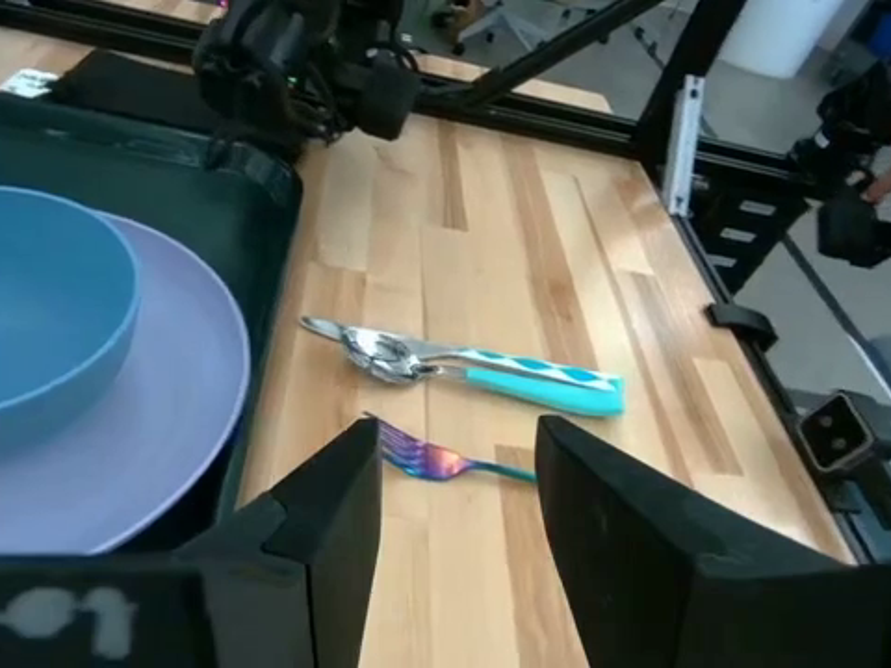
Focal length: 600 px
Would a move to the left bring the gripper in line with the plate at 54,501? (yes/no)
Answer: yes
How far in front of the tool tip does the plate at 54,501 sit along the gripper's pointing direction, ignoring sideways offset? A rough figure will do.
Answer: The plate at 54,501: 14 cm.
